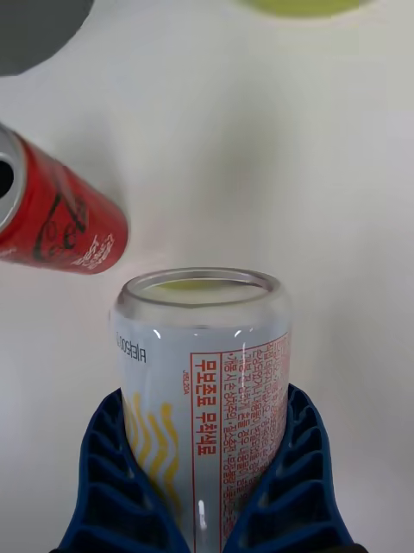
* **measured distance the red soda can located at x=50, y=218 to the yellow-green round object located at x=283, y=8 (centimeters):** 20
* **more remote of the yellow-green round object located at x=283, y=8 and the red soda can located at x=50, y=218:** yellow-green round object
